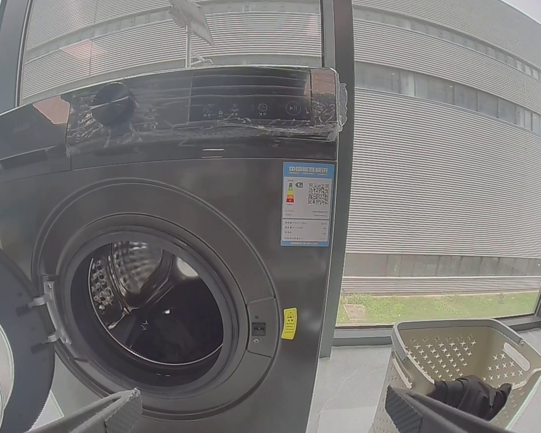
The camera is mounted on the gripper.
Which has the larger distance to the camera, the point at [105, 173] or the point at [420, 266]?
=> The point at [420, 266]
Find the distance between the point at [455, 256] and the camera. I need it in millimeters. Roughly is fine.
=> About 1031mm
The point at [93, 351] and the point at [367, 250]: which of them is farther from the lens?
=> The point at [367, 250]
Estimate how far the point at [455, 256] lies from the point at [466, 166] in the physical scene. I need it in millimeters. Roughly is fine.
=> About 400mm
Estimate the camera's range to the point at [352, 221]. I need it in millimeters. Roughly is fine.
=> About 986mm
What's the range from the camera to the point at [466, 166] (millimeters)? Roughly is fine.
=> About 966mm
What is the direct line distance between the point at [352, 221] and the point at [420, 266] (millimeters)? Roughly is fine.
=> About 396mm
